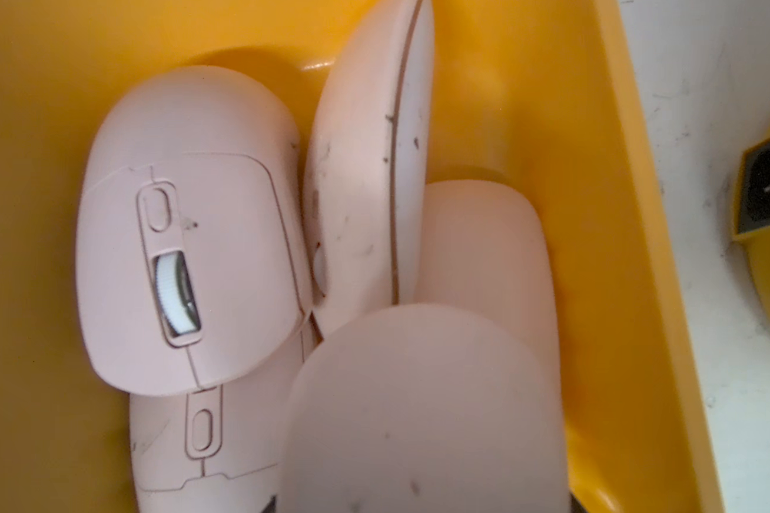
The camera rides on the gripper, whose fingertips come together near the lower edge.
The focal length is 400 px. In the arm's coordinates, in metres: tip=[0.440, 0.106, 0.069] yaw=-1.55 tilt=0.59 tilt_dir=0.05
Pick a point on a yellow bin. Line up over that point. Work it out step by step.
Yellow bin: at (16, 239)
Spot straight below the gripper: (426, 506)
Gap right in the image ≈ -0.105 m
Gap up in the image ≈ 0.060 m
Image right, in the arm's axes = (cos(yaw), sin(yaw)) = (cos(-1.55), sin(-1.55)) = (0.021, -1.000)
Image up, in the arm's axes = (-sin(yaw), cos(yaw)) = (1.000, 0.021)
Move = gap right · image right + gap up · image up = -0.105 · (0.021, -1.000) + 0.060 · (1.000, 0.021) = (0.058, 0.106) m
Target = tip + move = (0.440, 0.106) + (0.058, 0.106) = (0.498, 0.212) m
Distance to move = √(0.058² + 0.106²) = 0.121 m
Lined up to begin with (within 0.02 m)? 0.121 ≥ 0.02, so no
